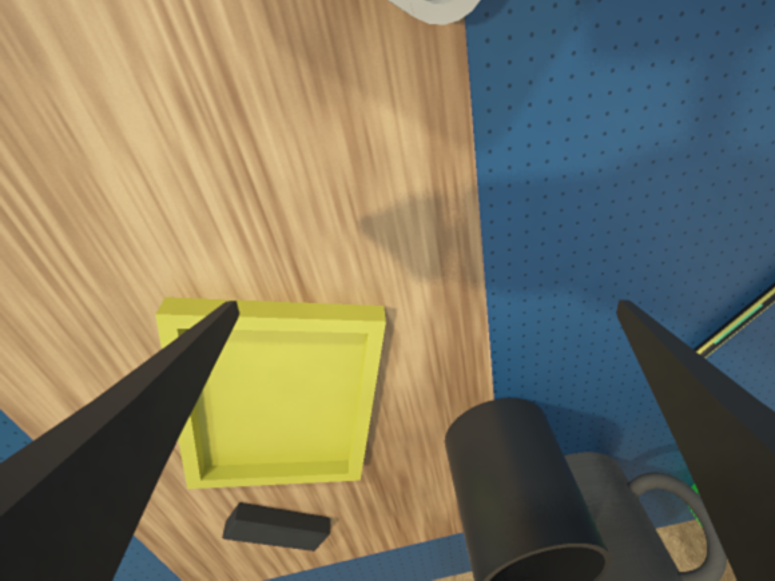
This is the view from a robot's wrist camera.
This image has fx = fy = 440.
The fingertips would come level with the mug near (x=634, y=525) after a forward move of 64 millimeters.
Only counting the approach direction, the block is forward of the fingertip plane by 63 millimeters.
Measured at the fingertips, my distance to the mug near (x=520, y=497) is 147 millimeters.
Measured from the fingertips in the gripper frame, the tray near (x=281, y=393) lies 77 millimeters to the left, 101 millimeters down and 67 millimeters forward.
